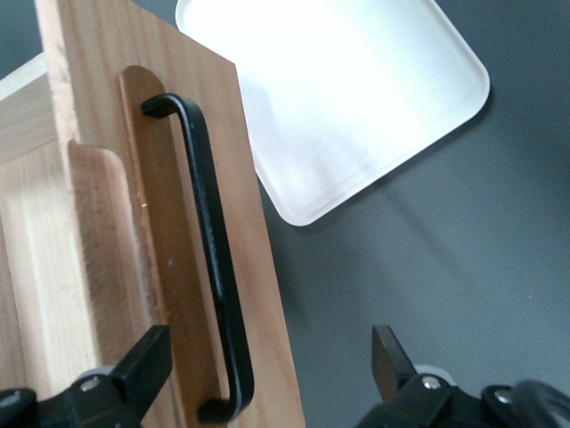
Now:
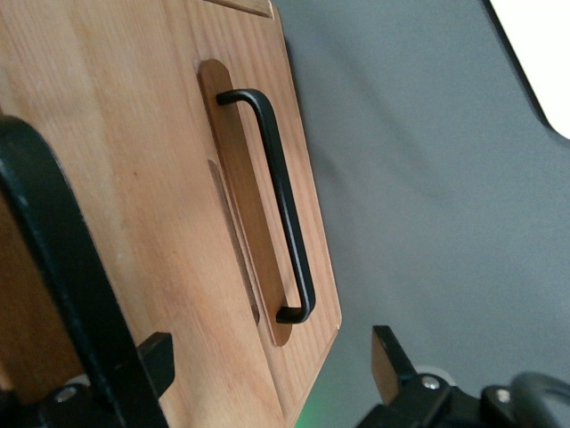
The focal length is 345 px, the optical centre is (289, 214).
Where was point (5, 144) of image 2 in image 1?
moved
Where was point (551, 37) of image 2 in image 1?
[274, 172]
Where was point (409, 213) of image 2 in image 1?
hidden
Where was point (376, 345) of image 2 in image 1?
on the gripper
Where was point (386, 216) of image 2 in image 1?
hidden
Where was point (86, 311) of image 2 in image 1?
on the gripper
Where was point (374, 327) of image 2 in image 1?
on the gripper
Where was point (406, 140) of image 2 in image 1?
hidden
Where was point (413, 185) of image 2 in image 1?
hidden
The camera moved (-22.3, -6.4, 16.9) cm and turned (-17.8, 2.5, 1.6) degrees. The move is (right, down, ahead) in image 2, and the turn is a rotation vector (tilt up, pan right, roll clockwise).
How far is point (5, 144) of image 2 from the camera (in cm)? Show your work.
Match in image 1: it moved, so can't triangulate
Depth by eye: about 6.6 cm
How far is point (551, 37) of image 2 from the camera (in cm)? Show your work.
Match in image 1: (274, 172)
Lens distortion: small
Corrected for the turn = (274, 172) rotated by (17.8, -2.5, -1.6) degrees = (254, 55)
Disparity in x = 254 - 551 = -297 px
Pixels from centre = 254 - 289 = -35 px
Depth = (focal length * move right - pixels from centre * move ahead) / disparity = (345 * (-22.3) - (-35) * 16.9) / (-297) = (-7693.5 - (-591.5)) / (-297) = -7102 / (-297) = 23.9 cm
